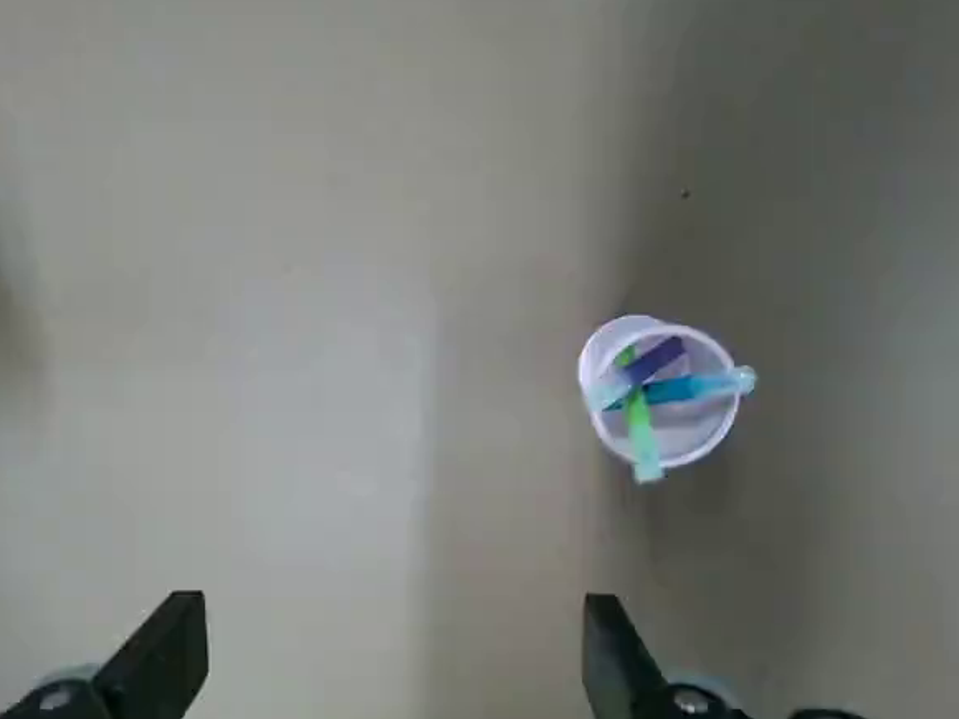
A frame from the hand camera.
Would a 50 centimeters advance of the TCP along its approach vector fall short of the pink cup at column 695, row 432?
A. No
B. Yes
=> A. No
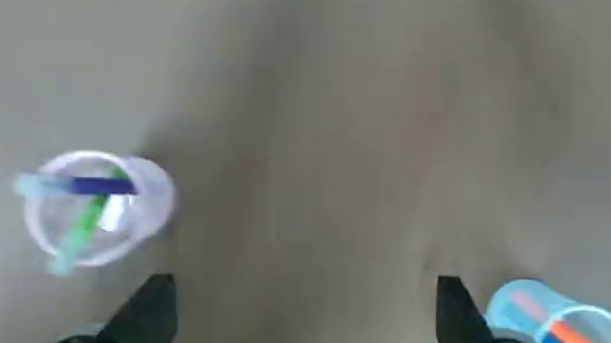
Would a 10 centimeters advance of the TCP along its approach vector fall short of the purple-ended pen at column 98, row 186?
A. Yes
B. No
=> A. Yes
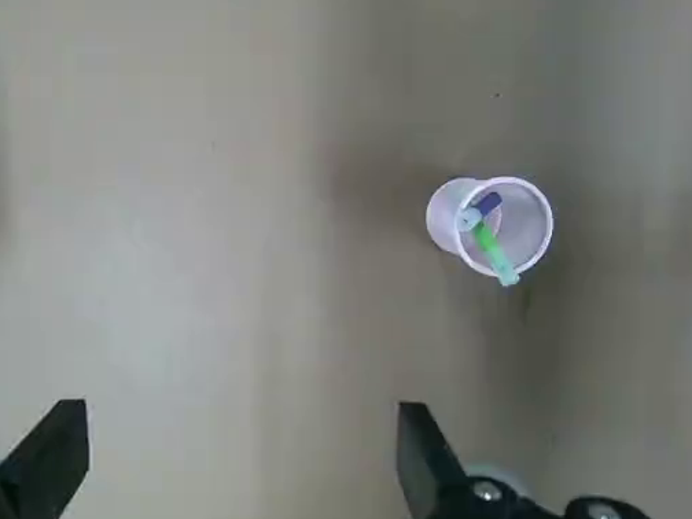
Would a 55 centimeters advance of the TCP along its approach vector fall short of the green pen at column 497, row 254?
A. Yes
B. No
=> B. No
